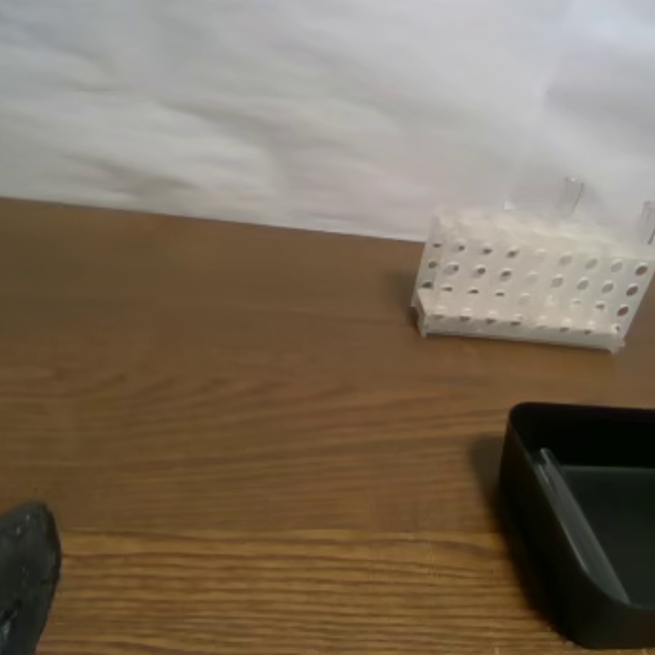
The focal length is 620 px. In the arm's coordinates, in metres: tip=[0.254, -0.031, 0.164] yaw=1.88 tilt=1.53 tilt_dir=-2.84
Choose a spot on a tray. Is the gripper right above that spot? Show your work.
Tray: at (654, 427)
Going straight down, the gripper lands: below the picture
Offset right in the picture ≈ 0.206 m
Offset up in the picture ≈ 0.237 m
Picture right, in the arm's axes = (cos(yaw), sin(yaw)) = (cos(1.88), sin(1.88)) = (-0.304, 0.953)
Picture up, in the arm's axes = (-sin(yaw), cos(yaw)) = (-0.953, -0.304)
Move = offset right · picture right + offset up · picture up = 0.206 · (-0.304, 0.953) + 0.237 · (-0.953, -0.304) = (-0.288, 0.124) m
Target = tip + move = (0.254, -0.031) + (-0.288, 0.124) = (-0.034, 0.093) m
Length of the move = √((-0.288)² + 0.124²) = 0.314 m
Lined up (within 0.02 m)? 0.314 ≥ 0.02, so no
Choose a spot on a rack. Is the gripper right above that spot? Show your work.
Rack: at (535, 284)
Going straight down, the gripper lands: below the picture
Offset right in the picture ≈ 0.156 m
Offset up in the picture ≈ 0.377 m
Picture right, in the arm's axes = (cos(yaw), sin(yaw)) = (cos(1.88), sin(1.88)) = (-0.304, 0.953)
Picture up, in the arm's axes = (-sin(yaw), cos(yaw)) = (-0.953, -0.304)
Move = offset right · picture right + offset up · picture up = 0.156 · (-0.304, 0.953) + 0.377 · (-0.953, -0.304) = (-0.407, 0.034) m
Target = tip + move = (0.254, -0.031) + (-0.407, 0.034) = (-0.153, 0.003) m
Length of the move = √((-0.407)² + 0.034²) = 0.408 m
Lined up (within 0.02 m)? 0.408 ≥ 0.02, so no
